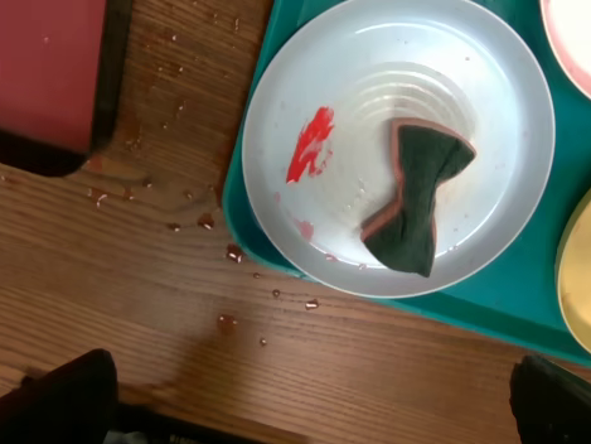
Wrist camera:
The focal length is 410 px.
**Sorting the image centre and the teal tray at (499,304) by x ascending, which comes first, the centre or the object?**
The centre

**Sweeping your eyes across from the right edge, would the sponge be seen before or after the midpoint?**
Before

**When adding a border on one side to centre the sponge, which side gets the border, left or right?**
Right

